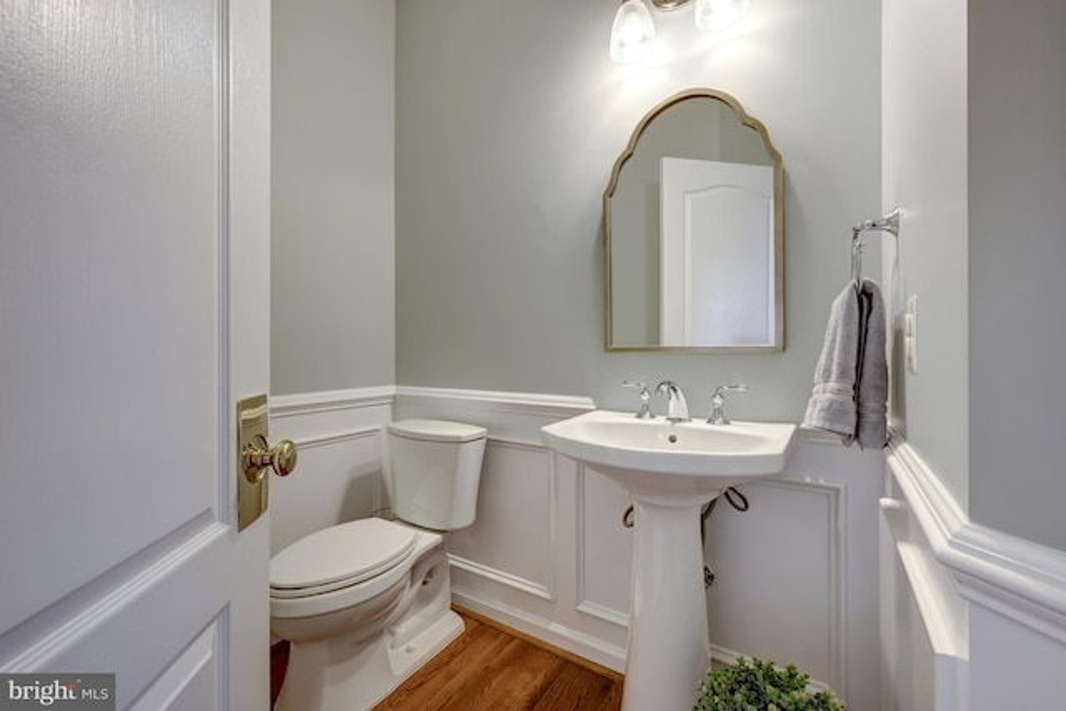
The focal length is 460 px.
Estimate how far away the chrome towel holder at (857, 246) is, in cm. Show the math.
Edge pixels: (901, 212), (851, 268)
Physical span: about 15.5 cm
Span in pixels = sqrt((901 - 851)^2 + (268 - 212)^2) = 75 px
Distance from the camera = focal length * physical span / span in pixels = 460 * 15.5 / 75 = 95.1 cm
